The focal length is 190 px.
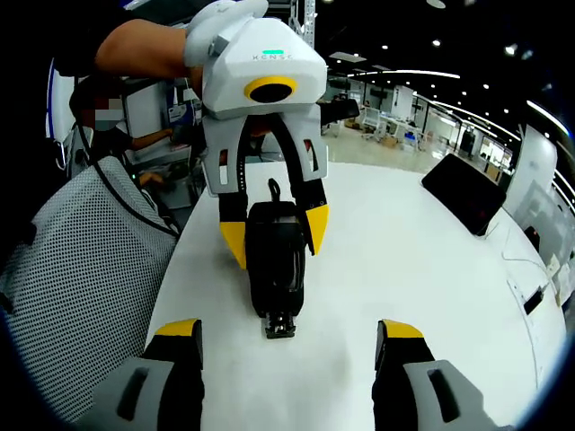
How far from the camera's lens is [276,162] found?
1.621ft

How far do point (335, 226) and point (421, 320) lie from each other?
17.6 centimetres

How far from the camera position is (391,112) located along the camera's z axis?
4.060 m

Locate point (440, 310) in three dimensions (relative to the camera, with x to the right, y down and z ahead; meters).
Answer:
(0.184, 0.101, 0.161)

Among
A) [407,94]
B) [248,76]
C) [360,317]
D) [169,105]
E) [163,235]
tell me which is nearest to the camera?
[248,76]

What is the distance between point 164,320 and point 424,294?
0.298 metres

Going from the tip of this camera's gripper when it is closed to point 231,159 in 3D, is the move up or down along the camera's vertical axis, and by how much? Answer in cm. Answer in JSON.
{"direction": "up", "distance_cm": 11.4}

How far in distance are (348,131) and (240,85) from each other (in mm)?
4561

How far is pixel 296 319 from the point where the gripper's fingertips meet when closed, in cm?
5.0

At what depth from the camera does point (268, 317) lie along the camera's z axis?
156 millimetres

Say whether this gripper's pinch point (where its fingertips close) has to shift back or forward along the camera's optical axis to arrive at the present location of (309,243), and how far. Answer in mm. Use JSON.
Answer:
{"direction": "forward", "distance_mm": 48}

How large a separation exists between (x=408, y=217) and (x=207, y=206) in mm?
360

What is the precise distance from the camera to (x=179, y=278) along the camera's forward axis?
0.193 m

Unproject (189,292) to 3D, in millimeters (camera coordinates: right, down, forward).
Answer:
(-110, 71, 181)

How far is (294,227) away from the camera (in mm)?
137

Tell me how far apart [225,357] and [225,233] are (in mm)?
111

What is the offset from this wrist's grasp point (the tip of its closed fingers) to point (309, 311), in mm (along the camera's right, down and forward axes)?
(16, 21, 49)

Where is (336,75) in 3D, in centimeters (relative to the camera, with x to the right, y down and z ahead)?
(133.5, -429.4, 400.4)

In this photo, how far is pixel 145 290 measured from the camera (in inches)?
6.99

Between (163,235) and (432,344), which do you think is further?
(163,235)

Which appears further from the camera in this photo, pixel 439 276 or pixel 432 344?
pixel 439 276

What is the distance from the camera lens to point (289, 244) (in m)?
0.134

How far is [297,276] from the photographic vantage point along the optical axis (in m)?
0.139

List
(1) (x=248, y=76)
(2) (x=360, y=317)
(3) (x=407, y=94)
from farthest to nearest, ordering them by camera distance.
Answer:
(3) (x=407, y=94) > (2) (x=360, y=317) > (1) (x=248, y=76)

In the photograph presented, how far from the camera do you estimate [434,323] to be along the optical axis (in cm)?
15.0

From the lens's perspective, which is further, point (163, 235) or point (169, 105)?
point (169, 105)

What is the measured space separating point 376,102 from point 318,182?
228.52 inches
